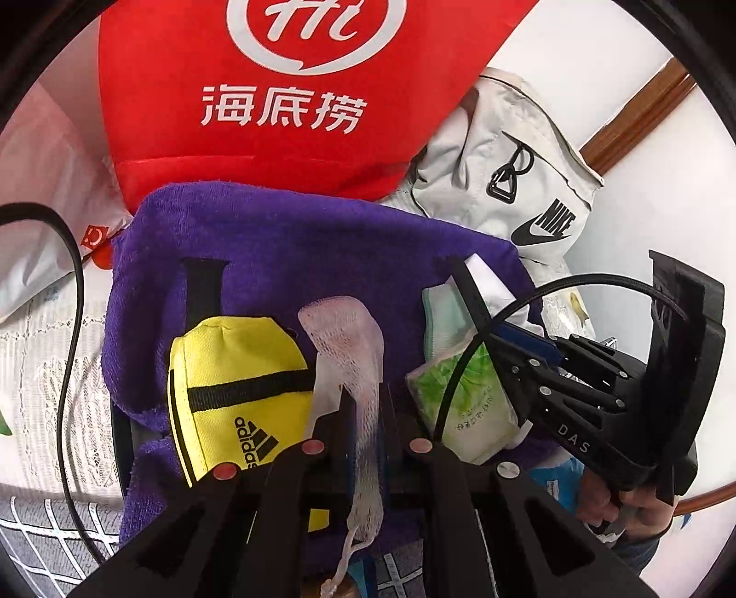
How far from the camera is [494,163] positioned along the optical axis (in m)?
0.213

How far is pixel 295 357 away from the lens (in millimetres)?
131

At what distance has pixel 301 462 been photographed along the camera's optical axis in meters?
0.069

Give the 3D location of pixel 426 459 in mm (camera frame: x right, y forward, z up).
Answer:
(18, 70, -39)

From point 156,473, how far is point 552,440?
0.271 m

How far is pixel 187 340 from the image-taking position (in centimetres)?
10.4

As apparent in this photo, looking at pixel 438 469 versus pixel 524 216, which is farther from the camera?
pixel 524 216

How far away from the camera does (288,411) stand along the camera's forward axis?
0.400ft

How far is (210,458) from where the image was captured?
0.319 ft

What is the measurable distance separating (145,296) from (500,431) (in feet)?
0.740

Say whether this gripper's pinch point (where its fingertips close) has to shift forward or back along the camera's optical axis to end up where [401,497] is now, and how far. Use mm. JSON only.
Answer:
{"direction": "back", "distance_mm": 68}

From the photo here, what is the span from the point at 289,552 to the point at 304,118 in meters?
0.191

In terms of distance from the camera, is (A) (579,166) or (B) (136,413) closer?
(B) (136,413)

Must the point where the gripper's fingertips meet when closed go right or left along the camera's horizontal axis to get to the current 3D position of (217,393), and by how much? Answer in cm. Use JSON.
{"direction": "left", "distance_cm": 6.2}

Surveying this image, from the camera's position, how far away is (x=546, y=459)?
0.546ft

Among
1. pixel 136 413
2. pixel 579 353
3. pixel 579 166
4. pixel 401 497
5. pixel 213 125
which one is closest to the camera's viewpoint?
pixel 401 497

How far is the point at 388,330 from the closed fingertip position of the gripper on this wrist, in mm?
74

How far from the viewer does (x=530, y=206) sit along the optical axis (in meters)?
0.239

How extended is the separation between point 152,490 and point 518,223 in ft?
1.167

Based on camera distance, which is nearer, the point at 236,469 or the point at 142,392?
the point at 236,469

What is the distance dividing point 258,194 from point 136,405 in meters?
0.141

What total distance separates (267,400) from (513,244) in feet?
0.917

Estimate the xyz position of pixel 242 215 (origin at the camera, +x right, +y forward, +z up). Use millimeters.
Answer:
(-77, 159, 66)

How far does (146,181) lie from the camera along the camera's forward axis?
0.429ft

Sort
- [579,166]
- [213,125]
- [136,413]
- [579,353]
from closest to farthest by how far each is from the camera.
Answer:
[136,413], [213,125], [579,353], [579,166]

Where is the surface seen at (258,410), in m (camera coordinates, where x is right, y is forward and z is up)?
(-0.047, 0.115, -0.040)

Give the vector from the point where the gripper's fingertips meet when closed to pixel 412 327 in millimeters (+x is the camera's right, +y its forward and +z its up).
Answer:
(37, 77, 29)
